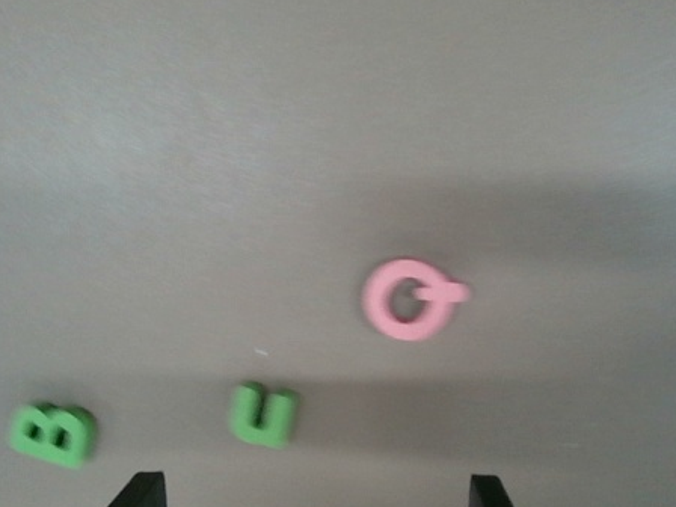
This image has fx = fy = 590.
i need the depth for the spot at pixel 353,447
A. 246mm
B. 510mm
A. 246mm
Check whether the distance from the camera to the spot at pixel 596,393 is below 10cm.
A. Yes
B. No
B. No
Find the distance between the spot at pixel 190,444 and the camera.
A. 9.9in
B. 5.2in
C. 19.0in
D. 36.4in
A. 9.9in
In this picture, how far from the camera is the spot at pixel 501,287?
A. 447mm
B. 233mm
B. 233mm
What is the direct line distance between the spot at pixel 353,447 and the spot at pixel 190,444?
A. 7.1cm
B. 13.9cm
A. 7.1cm
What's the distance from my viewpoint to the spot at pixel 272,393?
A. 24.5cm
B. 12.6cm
A. 24.5cm
